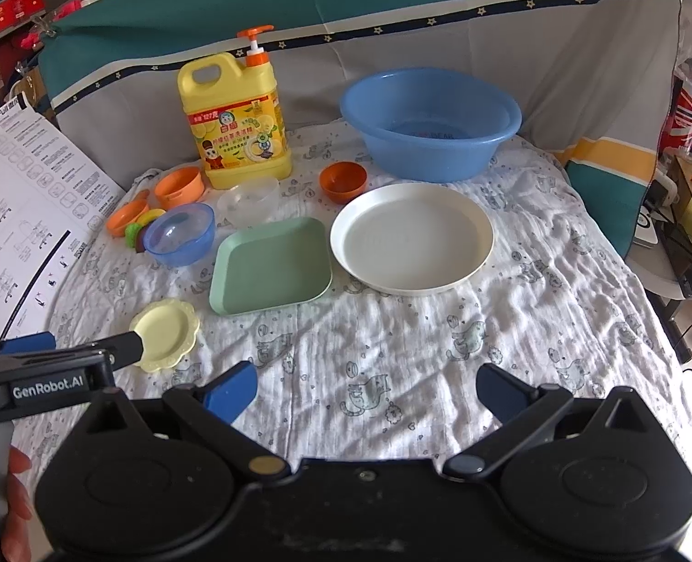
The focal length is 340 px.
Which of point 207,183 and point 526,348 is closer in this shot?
point 526,348

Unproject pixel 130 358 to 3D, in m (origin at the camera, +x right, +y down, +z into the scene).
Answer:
(-0.129, 0.045, 0.169)

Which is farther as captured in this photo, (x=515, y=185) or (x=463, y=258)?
(x=515, y=185)

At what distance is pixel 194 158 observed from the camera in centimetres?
65.9

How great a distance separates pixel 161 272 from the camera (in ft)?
1.408

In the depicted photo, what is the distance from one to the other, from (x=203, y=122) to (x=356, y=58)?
301mm

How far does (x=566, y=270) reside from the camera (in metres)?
0.333

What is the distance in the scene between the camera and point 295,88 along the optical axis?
56.6 cm

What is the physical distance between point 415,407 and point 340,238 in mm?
226

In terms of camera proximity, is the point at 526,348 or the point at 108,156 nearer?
the point at 526,348

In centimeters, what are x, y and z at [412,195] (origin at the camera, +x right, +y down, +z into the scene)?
(9.2, -11.9, 45.5)

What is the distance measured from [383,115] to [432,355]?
448 millimetres

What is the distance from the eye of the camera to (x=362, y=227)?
427 mm

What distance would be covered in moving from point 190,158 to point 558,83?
76.1cm

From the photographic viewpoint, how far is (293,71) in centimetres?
55.3

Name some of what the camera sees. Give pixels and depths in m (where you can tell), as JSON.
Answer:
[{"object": "clear white bowl", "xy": [249, 201]}, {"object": "clear blue bowl", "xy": [181, 234]}, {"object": "dark orange bowl", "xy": [344, 180], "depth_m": 0.477}, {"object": "small yellow scalloped plate", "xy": [166, 334], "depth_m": 0.349}, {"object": "round white plate", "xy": [412, 238], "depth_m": 0.401}, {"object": "yellow detergent jug", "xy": [236, 119], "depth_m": 0.452}]

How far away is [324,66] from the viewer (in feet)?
1.799

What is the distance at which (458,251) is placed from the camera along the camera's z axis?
375mm
